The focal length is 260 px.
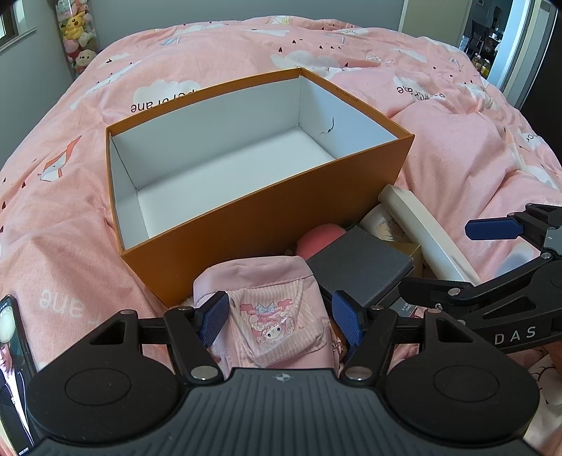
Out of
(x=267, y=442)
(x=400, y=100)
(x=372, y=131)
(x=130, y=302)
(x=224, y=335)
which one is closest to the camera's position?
(x=267, y=442)

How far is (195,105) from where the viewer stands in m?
0.31

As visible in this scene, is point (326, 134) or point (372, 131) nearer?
point (372, 131)

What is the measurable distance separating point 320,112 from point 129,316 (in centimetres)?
37.4

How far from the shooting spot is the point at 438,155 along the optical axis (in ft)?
0.98

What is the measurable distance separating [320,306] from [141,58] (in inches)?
36.34

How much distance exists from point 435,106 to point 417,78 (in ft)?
0.52

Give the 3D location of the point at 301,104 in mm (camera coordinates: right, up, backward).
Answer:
(32, 215, -396)

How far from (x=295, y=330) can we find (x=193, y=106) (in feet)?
0.99

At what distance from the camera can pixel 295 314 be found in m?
0.18

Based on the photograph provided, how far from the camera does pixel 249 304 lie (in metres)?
0.18

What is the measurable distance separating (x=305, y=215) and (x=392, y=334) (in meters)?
0.17

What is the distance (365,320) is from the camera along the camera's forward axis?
0.09 metres

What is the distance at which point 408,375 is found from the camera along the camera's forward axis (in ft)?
0.18

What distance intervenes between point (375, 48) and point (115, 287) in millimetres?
1045

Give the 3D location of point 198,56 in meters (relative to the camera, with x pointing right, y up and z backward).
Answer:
(-0.180, 0.384, -0.451)

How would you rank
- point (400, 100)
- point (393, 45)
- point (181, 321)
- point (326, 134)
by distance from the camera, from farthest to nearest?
1. point (393, 45)
2. point (400, 100)
3. point (326, 134)
4. point (181, 321)

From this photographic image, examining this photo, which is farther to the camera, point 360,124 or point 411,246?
point 360,124

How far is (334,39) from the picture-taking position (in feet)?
2.27

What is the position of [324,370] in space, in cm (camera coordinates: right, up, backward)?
(1.1, -3.6, -6.1)

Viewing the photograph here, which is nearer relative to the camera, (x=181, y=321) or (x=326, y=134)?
(x=181, y=321)

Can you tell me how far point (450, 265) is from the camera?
0.22 meters

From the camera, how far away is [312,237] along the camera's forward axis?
0.843 ft
